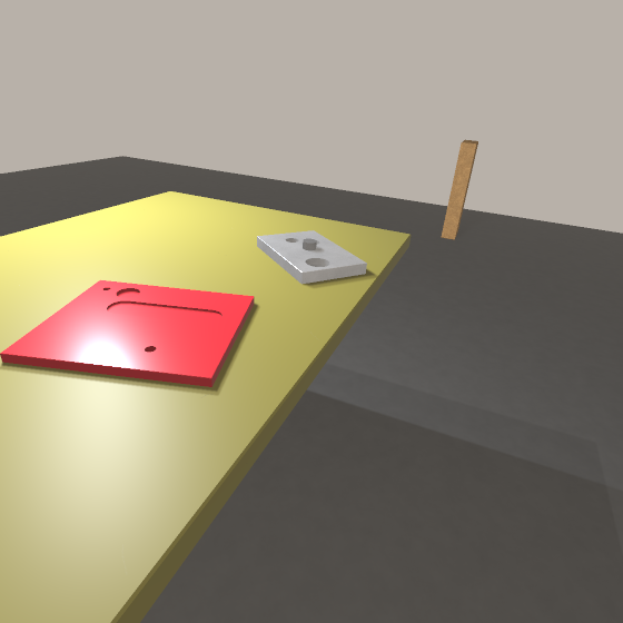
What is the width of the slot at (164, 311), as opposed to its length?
35 mm
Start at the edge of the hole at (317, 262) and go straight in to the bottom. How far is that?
13 mm
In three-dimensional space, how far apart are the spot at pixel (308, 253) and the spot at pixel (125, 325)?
333 mm
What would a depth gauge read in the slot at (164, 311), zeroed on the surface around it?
3 mm
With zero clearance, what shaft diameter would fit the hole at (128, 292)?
30 mm
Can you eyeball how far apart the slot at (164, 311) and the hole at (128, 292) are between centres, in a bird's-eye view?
78 mm
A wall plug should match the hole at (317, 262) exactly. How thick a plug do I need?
40 mm
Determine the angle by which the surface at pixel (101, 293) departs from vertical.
88 degrees
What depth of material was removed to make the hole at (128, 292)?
5 mm
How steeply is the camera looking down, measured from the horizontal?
28 degrees
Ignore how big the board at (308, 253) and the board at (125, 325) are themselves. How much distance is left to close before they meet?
97 mm
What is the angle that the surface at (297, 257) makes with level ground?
0 degrees
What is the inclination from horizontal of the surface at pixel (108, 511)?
0 degrees
